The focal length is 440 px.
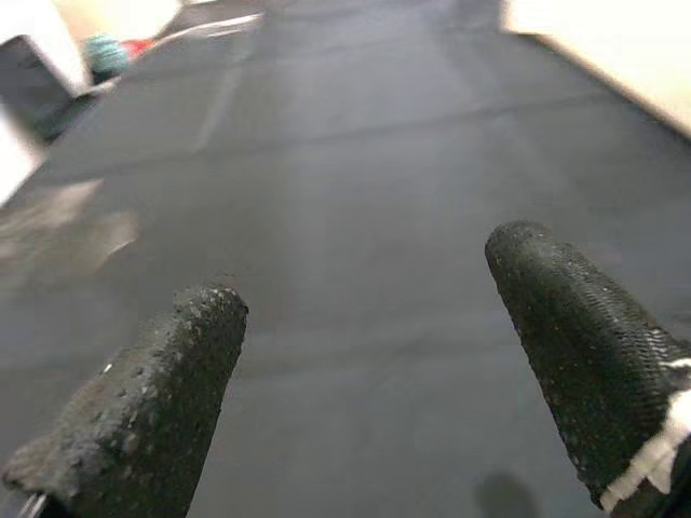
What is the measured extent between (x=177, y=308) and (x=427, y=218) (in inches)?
9.85

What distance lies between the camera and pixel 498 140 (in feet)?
1.235

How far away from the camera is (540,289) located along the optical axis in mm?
81

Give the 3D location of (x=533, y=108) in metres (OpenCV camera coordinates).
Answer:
(0.166, -0.137, 0.408)

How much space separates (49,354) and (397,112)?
341mm

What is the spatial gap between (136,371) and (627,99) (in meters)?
0.454

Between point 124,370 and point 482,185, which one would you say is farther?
point 482,185

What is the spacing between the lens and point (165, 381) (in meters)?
0.068

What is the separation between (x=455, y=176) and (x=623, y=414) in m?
0.300

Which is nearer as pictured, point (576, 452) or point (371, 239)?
point (576, 452)

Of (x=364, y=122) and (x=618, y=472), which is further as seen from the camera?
(x=364, y=122)

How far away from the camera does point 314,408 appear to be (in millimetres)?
216

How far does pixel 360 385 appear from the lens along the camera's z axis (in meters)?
0.223

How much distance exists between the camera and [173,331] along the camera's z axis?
0.073 m

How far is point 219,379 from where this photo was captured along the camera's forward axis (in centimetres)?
8.2

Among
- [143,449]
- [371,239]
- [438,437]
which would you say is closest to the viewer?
[143,449]

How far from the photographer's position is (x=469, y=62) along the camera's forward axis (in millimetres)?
490

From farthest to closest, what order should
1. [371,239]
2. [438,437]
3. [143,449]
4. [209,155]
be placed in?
[209,155], [371,239], [438,437], [143,449]

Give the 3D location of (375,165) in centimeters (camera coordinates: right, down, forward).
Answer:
(1.8, -7.6, 36.8)

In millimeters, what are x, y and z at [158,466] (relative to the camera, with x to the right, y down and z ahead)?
(-28, 30, 63)

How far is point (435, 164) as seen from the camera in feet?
1.181

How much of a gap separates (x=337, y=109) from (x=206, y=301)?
39.6 centimetres

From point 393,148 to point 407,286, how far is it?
163 millimetres
